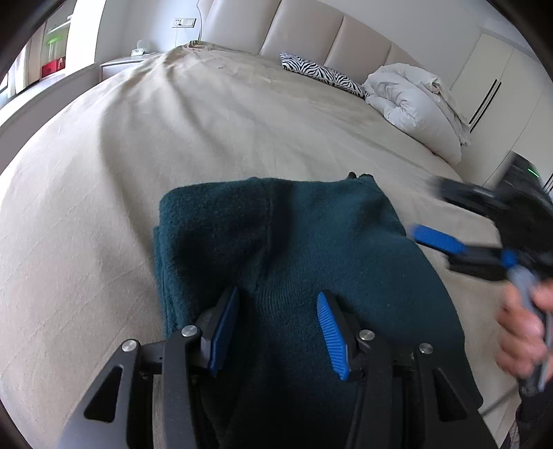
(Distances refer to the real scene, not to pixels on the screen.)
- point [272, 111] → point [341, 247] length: 12 inches
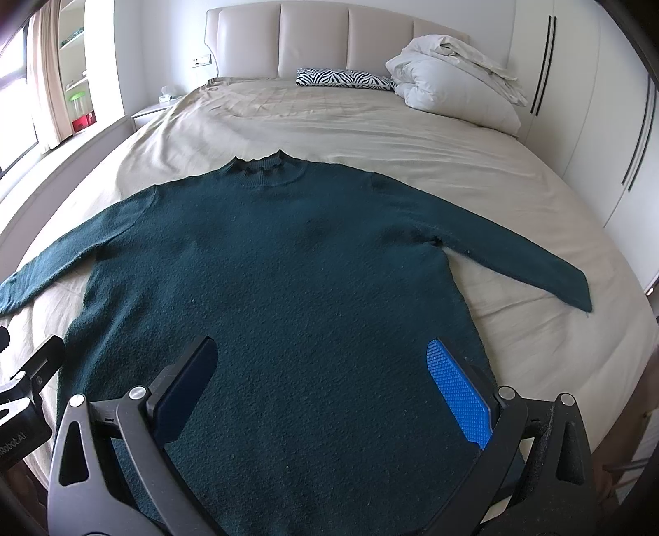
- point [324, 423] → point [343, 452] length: 1 inch
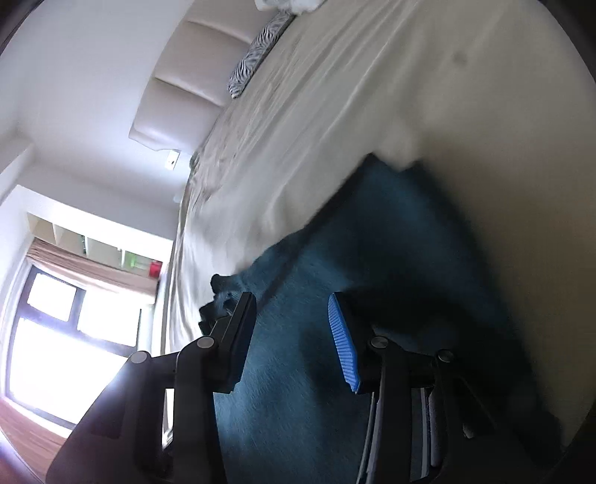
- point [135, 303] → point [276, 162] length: 110 inches
